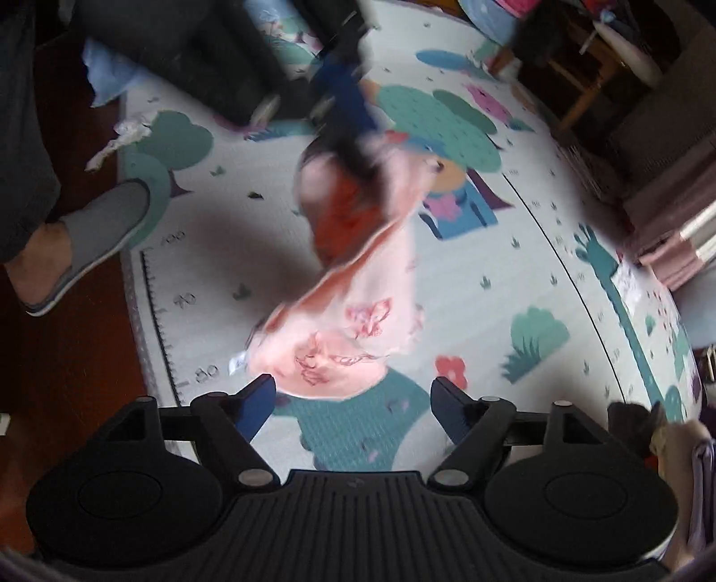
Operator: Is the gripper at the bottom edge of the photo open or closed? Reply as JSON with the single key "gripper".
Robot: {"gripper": "open"}
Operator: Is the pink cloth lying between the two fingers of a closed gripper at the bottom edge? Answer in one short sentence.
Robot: No, the gripper at the bottom edge isn't closed on the pink cloth.
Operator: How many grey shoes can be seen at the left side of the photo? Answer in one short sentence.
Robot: There is one grey shoe.
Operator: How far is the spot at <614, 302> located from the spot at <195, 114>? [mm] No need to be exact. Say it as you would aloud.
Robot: one thousand forty-five millimetres
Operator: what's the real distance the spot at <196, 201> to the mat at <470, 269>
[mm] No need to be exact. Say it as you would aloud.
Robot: four hundred fifty-seven millimetres
